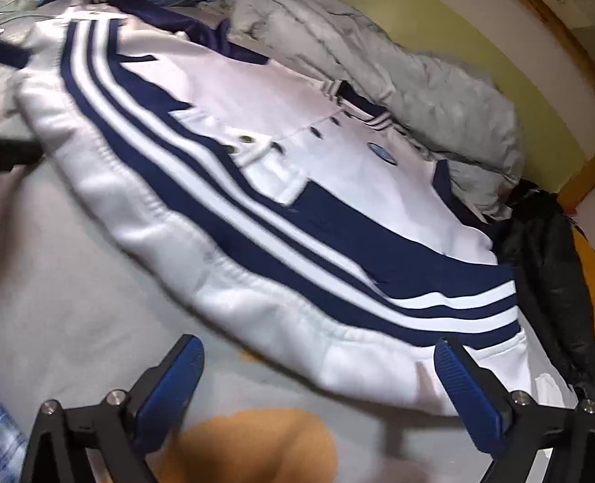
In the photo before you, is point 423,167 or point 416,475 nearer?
point 416,475

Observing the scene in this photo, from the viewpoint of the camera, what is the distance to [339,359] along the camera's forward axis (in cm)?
11.0

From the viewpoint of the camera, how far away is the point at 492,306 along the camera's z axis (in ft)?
0.505

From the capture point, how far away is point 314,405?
0.357 feet

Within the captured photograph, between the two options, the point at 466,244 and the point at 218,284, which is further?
the point at 466,244

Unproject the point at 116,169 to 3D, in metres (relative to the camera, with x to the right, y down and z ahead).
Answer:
(-0.084, -0.034, 0.107)

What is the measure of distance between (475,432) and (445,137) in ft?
2.438

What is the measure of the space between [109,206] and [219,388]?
91 mm

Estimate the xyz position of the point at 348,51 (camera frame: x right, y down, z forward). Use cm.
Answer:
(12.5, -51.5, 62.1)

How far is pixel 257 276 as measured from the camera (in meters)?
0.113

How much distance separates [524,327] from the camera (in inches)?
10.96

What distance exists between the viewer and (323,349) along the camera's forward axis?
11.0 centimetres

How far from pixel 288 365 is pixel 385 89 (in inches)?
28.76

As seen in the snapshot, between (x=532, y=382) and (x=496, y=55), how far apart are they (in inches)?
46.09

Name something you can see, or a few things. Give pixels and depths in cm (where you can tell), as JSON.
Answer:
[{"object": "white-and-navy jacket", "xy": [277, 167]}, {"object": "grey quilt", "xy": [369, 61], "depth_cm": 64.7}, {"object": "bed", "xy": [70, 291]}]

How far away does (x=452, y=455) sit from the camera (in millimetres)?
112

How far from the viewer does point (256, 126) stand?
0.251 metres

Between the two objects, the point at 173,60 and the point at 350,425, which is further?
the point at 173,60
